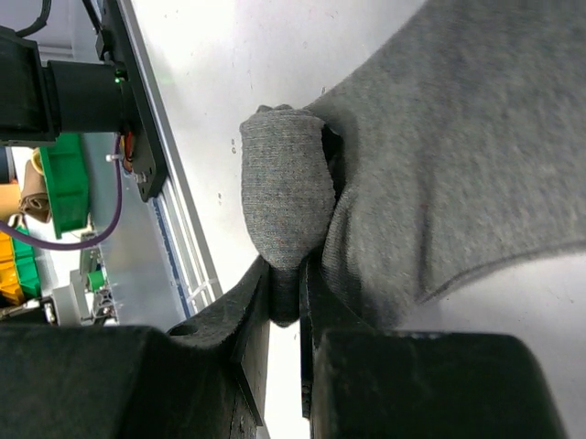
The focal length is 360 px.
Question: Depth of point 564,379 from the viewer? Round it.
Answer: Roughly 9 centimeters.

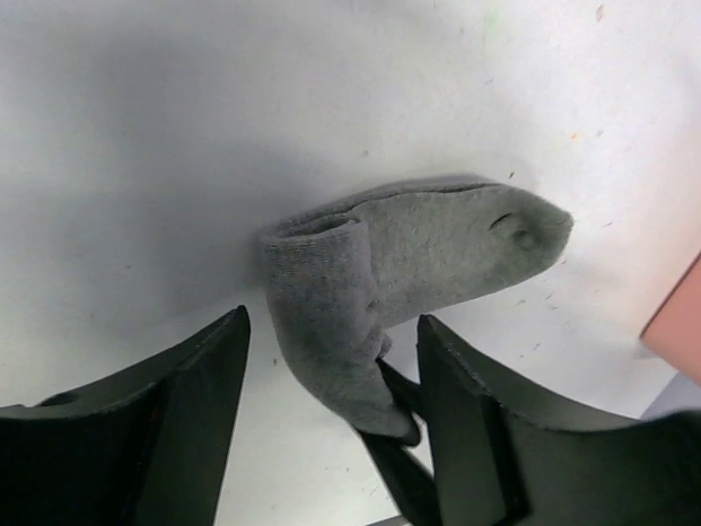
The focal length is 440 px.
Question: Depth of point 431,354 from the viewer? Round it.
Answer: Roughly 12 centimeters.

